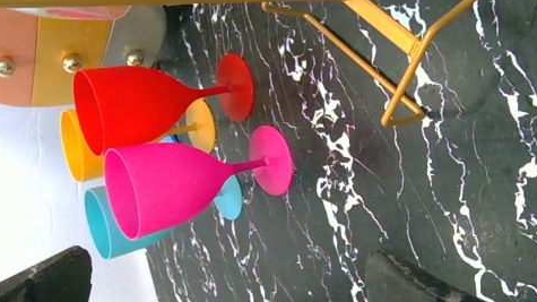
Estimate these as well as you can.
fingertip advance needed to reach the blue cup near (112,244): 0.21 m
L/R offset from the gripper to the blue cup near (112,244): left 0.13 m
